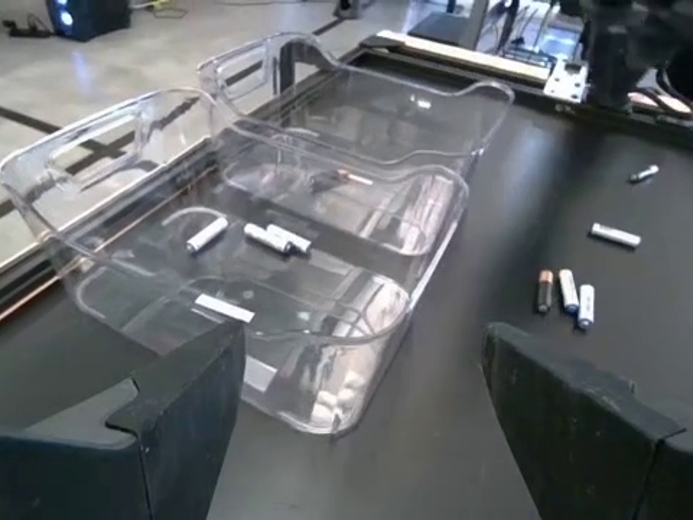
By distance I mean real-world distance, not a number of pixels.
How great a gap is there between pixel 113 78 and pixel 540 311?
277.1 cm

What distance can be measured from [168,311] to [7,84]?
2789mm

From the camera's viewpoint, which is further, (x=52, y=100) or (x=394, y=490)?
(x=52, y=100)

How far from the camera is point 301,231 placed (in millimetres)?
398

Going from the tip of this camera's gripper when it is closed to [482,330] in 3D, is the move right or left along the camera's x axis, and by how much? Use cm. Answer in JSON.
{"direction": "right", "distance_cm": 9.3}

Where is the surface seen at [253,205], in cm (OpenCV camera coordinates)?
(-8.4, -4.9, 41.7)

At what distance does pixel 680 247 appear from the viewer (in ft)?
1.45

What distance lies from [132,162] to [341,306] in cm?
20.9

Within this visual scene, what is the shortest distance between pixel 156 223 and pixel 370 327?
0.660 ft

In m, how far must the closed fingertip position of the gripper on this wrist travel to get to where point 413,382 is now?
0.20

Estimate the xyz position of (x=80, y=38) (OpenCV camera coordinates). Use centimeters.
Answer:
(-175.3, -145.8, 297.5)

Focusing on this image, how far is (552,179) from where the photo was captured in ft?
1.67

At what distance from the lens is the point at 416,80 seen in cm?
69.9

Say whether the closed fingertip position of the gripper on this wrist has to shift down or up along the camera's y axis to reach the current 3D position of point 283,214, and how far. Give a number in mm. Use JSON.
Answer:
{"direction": "up", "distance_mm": 60}

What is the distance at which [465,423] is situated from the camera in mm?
282

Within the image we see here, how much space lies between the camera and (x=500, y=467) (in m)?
0.26

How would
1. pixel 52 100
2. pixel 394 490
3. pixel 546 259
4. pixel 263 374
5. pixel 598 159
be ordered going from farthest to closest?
pixel 52 100
pixel 598 159
pixel 546 259
pixel 263 374
pixel 394 490

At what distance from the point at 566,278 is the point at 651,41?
24.8 centimetres

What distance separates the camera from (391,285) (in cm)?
36.3

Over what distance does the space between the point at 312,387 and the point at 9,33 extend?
371.1cm

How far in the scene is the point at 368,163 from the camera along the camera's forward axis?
487 millimetres

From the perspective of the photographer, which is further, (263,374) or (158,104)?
(158,104)

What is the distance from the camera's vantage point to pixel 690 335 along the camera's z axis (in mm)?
358

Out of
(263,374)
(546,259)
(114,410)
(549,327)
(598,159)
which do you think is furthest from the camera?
(598,159)

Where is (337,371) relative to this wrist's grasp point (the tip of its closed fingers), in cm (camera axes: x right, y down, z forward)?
(-1.1, 5.1, 18.9)

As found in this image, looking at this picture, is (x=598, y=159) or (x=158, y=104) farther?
(x=598, y=159)

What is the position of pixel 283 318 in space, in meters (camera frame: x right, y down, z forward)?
(-0.044, 0.041, 0.327)
